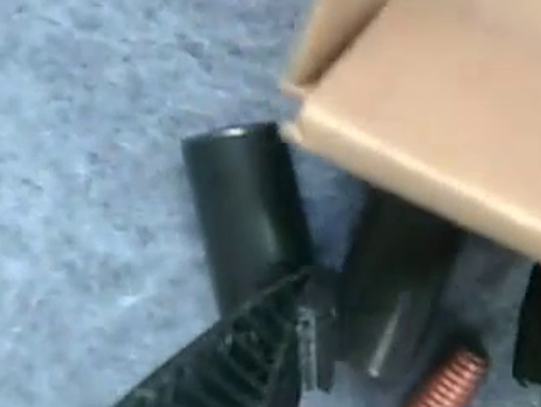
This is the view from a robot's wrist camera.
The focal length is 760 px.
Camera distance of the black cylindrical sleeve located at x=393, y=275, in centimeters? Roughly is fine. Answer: It's about 12 cm away.
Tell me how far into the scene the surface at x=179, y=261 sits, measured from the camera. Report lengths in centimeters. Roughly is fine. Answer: Roughly 15 cm from the viewpoint.
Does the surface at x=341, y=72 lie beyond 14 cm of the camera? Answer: nope
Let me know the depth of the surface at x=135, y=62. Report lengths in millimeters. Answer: About 144 mm.
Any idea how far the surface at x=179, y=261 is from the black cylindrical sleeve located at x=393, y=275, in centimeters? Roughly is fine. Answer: About 4 cm apart.
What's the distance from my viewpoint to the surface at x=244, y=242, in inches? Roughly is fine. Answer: Estimated at 5 in.
